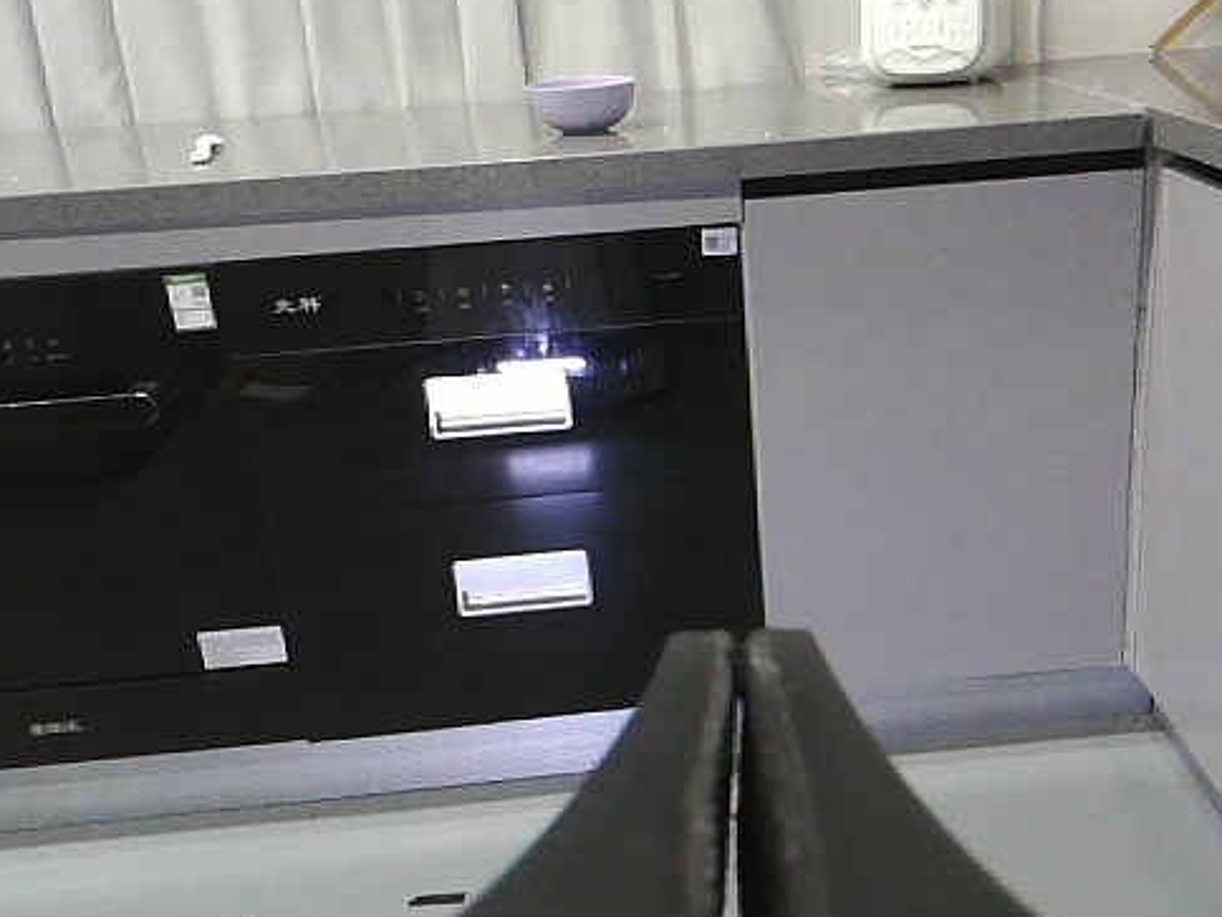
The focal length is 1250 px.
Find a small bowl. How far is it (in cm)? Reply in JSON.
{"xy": [579, 102], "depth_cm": 145.8}
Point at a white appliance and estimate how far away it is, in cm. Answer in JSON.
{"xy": [937, 26], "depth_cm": 167.7}
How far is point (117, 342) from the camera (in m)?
1.396
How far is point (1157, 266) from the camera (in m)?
1.410
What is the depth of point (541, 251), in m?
1.397
